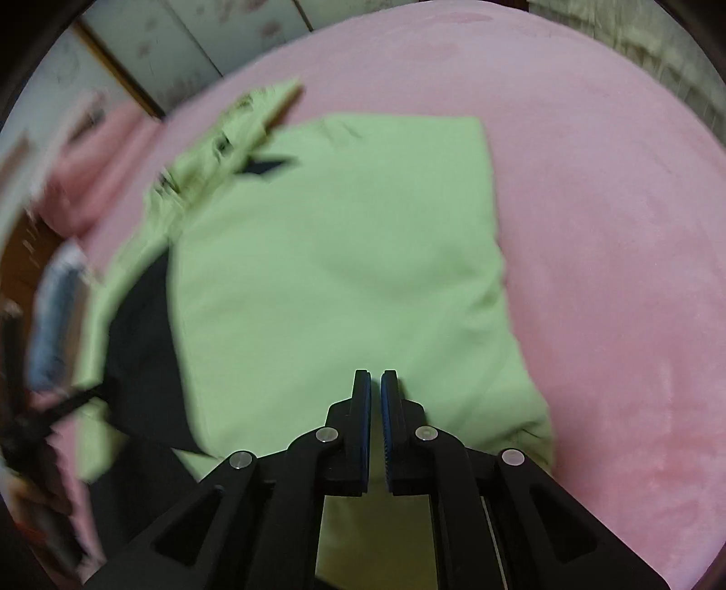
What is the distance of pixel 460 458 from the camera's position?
64 millimetres

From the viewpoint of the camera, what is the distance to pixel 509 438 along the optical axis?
0.096 meters

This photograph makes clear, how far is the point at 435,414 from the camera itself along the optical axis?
109 millimetres

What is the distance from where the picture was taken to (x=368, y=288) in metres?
0.149

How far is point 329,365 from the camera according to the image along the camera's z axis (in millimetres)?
138

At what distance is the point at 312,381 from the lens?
0.450ft

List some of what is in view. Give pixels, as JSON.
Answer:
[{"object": "pink bedcover", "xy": [612, 272]}]
